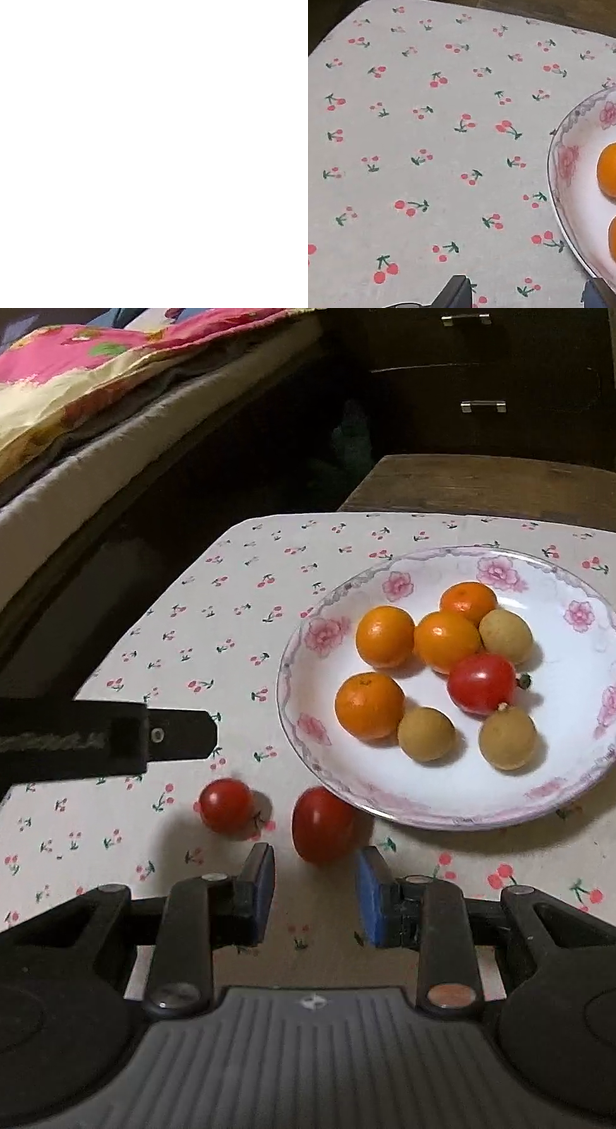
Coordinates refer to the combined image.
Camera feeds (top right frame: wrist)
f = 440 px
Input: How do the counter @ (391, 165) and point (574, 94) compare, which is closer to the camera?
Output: The counter @ (391, 165).
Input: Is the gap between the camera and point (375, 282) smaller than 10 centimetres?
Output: no
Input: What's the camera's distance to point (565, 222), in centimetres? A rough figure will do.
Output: The depth is 23 centimetres.
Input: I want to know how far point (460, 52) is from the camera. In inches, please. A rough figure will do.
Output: It's roughly 14 inches from the lens.
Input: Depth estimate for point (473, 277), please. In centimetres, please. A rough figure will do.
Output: Looks like 24 centimetres.
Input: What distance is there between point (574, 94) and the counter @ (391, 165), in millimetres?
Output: It comes to 153 millimetres.
